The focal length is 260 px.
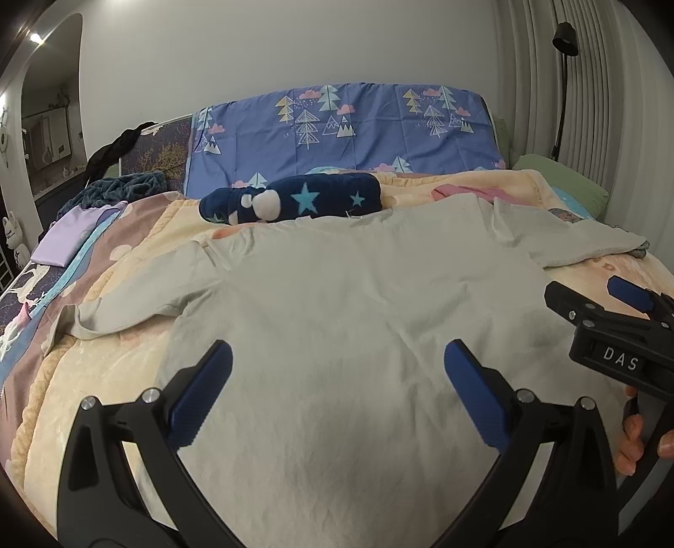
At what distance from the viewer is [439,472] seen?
12.3 centimetres

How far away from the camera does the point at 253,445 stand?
148 millimetres

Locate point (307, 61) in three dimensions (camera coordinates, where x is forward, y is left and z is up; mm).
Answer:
(968, 146, 1000)

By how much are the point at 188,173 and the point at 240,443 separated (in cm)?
109.5

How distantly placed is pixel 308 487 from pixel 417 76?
1563 mm

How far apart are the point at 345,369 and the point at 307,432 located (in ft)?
0.199

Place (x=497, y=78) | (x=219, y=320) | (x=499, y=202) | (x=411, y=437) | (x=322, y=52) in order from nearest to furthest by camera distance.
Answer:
(x=411, y=437)
(x=219, y=320)
(x=499, y=202)
(x=322, y=52)
(x=497, y=78)

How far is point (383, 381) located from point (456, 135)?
3.984ft

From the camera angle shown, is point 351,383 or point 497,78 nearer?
point 351,383

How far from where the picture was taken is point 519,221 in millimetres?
360

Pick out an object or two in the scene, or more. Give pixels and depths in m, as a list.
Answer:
- navy star-patterned plush (294, 197): 0.467 m
- pale grey-green long-sleeved shirt (337, 320): 0.248 m
- blue tree-print cover (346, 126): 1.000 m

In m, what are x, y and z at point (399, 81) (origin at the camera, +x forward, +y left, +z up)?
(1.073, -0.323, 0.966)

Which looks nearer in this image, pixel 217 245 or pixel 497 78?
pixel 217 245

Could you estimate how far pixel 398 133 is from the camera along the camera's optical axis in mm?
1021

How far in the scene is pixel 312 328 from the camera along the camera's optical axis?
240 mm

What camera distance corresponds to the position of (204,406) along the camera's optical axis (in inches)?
3.04

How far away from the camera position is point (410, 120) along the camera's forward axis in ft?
3.337

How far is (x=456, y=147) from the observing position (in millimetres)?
1019
